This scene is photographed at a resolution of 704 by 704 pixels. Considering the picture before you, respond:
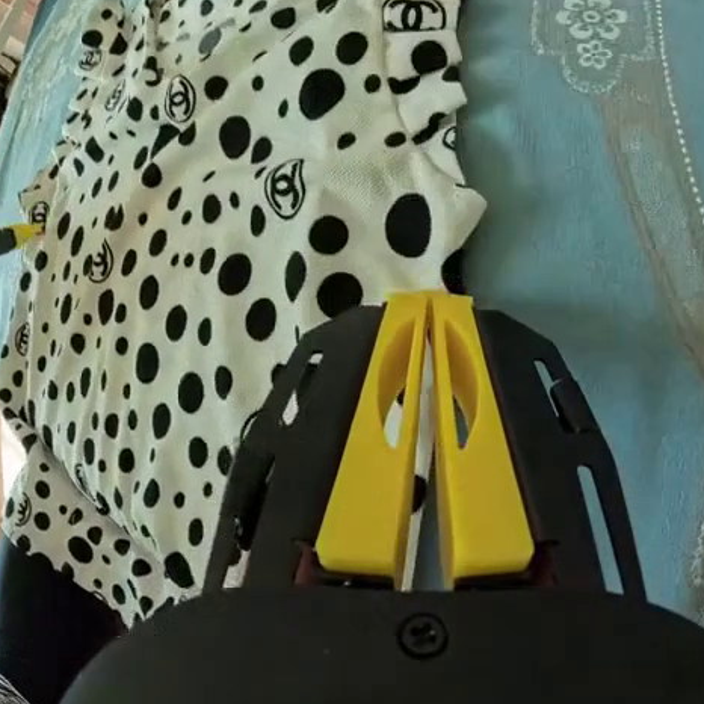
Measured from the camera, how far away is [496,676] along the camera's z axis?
0.042 metres

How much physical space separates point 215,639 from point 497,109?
0.302 meters

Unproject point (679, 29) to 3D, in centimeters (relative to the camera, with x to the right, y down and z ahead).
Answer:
(22.1, -22.4, 17.9)

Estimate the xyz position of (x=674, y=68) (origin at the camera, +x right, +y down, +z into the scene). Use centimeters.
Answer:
(20.8, -18.7, 18.4)

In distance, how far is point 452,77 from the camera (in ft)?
0.833

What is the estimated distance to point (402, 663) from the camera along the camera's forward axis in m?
0.045

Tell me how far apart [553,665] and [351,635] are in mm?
26

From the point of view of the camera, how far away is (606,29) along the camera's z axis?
0.679 ft

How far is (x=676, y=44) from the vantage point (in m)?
0.182

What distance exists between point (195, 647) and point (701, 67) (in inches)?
14.11

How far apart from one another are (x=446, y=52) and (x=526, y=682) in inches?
13.07

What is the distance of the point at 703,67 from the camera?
17.3 centimetres

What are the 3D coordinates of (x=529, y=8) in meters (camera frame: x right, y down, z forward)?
(0.126, -0.260, 0.234)

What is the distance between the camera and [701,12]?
16.8 cm

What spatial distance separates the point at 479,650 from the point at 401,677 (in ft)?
0.034

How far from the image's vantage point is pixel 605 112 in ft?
0.683

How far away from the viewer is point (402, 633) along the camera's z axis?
4.9 cm

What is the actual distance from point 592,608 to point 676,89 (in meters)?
0.302
